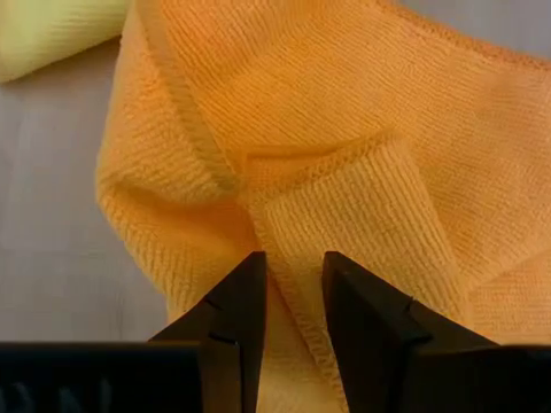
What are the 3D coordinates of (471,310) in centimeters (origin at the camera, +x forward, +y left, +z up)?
(12.1, -6.2, -3.3)

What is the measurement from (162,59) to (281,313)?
0.261 ft

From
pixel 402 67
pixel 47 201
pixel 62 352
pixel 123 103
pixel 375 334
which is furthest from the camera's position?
pixel 402 67

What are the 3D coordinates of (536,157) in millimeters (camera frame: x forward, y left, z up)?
(130, -89, 17)

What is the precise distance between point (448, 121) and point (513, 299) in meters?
0.065

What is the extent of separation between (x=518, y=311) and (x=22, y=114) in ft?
0.594

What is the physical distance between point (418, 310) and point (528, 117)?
0.339 feet

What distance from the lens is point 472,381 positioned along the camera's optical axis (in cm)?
4.3

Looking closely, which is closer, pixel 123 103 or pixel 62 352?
pixel 62 352

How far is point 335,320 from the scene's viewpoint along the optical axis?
3.55 inches

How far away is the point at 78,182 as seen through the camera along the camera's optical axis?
0.123 metres

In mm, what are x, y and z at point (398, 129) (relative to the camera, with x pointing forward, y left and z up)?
(136, -44, 28)

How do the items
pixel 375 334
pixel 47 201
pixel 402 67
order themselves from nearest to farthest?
1. pixel 375 334
2. pixel 47 201
3. pixel 402 67

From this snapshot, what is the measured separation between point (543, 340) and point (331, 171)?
0.090 m

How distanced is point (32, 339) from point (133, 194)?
5.9 cm

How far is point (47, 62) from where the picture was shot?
0.413 feet

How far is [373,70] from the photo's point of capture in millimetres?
140

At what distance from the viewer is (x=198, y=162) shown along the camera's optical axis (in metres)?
0.099

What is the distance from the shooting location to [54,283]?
116 mm

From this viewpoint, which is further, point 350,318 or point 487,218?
point 487,218

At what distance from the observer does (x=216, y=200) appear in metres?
0.107

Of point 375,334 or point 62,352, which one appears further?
point 375,334

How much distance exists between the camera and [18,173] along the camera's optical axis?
0.121 meters
